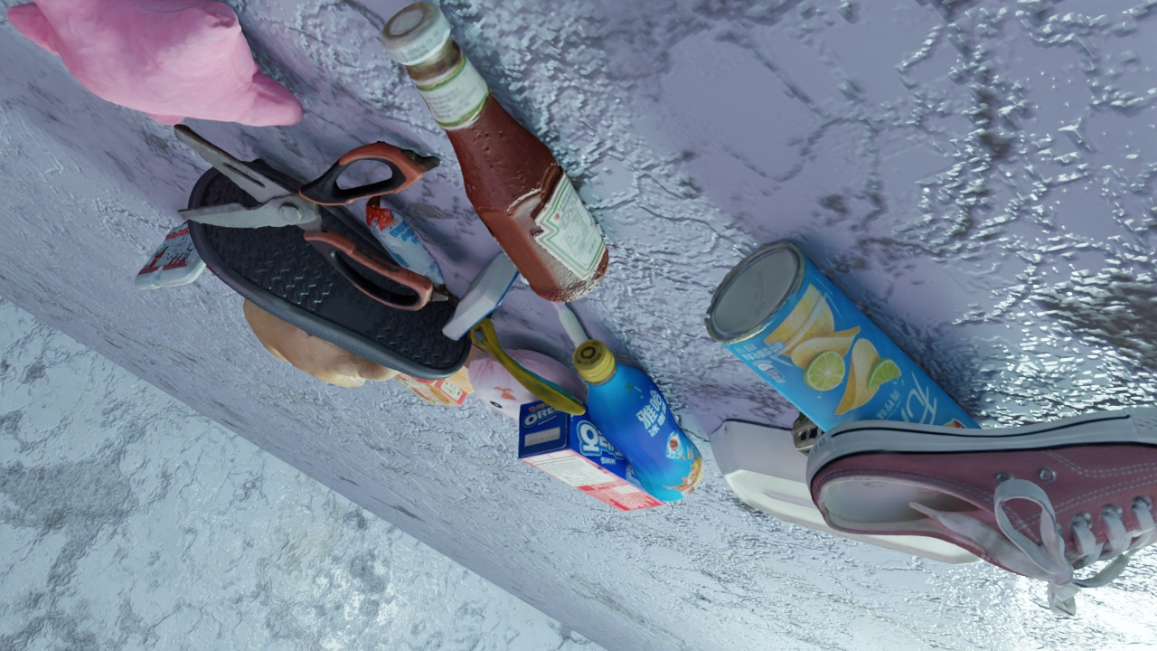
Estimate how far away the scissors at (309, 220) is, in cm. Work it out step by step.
Edges: (176, 136), (438, 160)
Actual size across the view ≈ 19.4 cm
Apparent size = √((438 − 176)² + (160 − 136)²) = 263 px
Focal length ≈ 830 px
Distance from the camera = focal length × actual size ÷ apparent size = 830 × 19.4 ÷ 263 = 61.2 cm
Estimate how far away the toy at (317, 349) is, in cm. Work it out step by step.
Edges: (243, 306), (392, 378)
Actual size across the view ≈ 17.4 cm
Apparent size = √((392 − 243)² + (378 − 306)²) = 165 px
Distance from the camera = focal length × actual size ÷ apparent size = 830 × 17.4 ÷ 165 = 87.5 cm
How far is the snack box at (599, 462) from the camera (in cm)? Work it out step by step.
Edges: (518, 430), (663, 504)
Actual size across the view ≈ 15.8 cm
Apparent size = √((663 − 518)² + (504 − 430)²) = 163 px
Distance from the camera = focal length × actual size ÷ apparent size = 830 × 15.8 ÷ 163 = 80.5 cm
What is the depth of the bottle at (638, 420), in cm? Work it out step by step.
Edges: (579, 345), (693, 491)
Actual size across the view ≈ 16.4 cm
Apparent size = √((693 − 579)² + (491 − 345)²) = 185 px
Distance from the camera = focal length × actual size ÷ apparent size = 830 × 16.4 ÷ 185 = 73.6 cm
